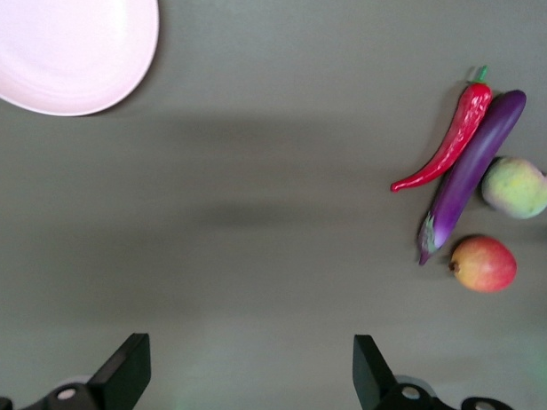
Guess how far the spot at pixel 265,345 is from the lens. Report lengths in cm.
approx. 52.6 cm

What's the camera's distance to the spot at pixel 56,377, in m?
approx. 0.498 m

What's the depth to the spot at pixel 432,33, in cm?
approx. 38.2 cm

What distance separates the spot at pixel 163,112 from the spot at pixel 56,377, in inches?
approx. 16.8 in

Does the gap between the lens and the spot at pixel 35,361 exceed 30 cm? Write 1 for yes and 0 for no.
1

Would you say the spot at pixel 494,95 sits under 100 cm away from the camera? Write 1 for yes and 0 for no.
1

